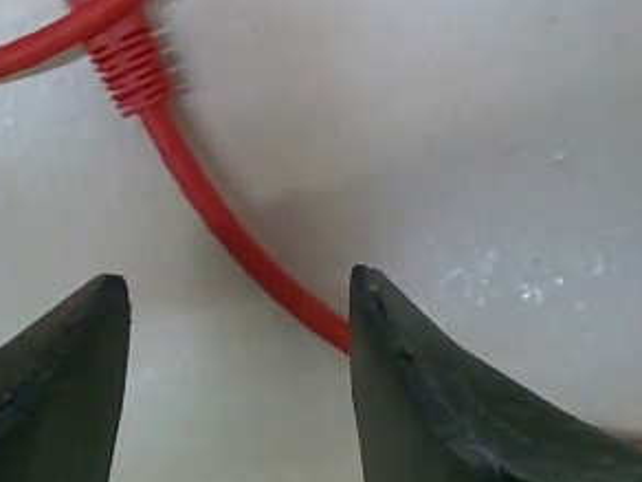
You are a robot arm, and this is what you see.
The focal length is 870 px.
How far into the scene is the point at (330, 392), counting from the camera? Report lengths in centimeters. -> 19.3 centimeters
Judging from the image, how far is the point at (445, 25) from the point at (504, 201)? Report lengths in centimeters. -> 3.9 centimeters
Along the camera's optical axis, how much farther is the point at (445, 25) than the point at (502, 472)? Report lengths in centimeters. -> 10.9 centimeters
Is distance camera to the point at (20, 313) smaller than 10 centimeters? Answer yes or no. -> No
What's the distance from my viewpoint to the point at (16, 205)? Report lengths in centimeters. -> 18.0 centimeters
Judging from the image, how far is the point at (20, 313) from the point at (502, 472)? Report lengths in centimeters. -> 14.1 centimeters
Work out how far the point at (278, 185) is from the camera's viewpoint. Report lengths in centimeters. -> 18.2 centimeters
